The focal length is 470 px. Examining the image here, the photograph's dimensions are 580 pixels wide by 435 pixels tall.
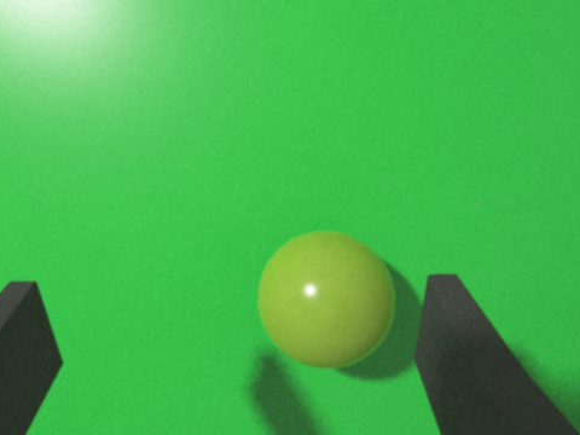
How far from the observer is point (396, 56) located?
0.164 m

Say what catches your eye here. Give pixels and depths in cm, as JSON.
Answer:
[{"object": "ball", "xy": [326, 300], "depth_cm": 12.9}]

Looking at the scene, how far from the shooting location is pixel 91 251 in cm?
16.8

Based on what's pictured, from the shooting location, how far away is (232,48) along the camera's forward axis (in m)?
0.162

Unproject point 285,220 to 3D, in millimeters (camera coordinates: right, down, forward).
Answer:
(-2, 1, 169)

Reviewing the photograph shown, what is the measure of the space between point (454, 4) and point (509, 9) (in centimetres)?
1.8

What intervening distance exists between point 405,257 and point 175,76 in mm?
104

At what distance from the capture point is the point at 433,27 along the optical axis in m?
0.163

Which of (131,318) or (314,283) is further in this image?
(131,318)

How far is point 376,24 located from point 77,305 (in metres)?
0.147

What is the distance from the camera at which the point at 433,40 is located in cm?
16.4

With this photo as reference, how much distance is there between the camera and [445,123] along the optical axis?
16.7 cm

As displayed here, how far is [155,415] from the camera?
17.5 cm

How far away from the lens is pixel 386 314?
0.448 feet

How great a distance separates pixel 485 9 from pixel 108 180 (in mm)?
144

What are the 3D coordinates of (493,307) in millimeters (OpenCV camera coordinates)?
(73, 33, 174)
